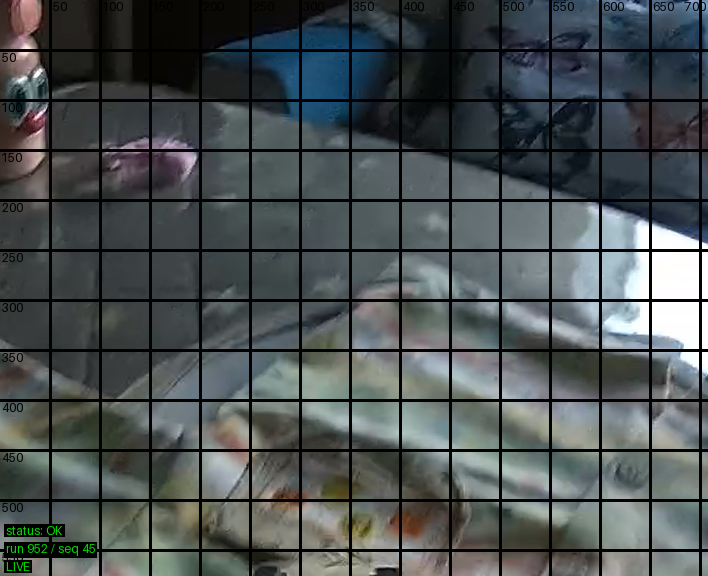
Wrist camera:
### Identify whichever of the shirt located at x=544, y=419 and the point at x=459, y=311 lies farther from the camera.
point at x=459, y=311

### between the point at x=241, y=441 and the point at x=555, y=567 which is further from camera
point at x=241, y=441

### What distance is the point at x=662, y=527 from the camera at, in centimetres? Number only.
29.4

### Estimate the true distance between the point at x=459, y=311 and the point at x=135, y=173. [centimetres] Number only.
27.7

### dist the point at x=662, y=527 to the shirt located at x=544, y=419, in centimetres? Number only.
7.8

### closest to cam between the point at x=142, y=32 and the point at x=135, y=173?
point at x=135, y=173

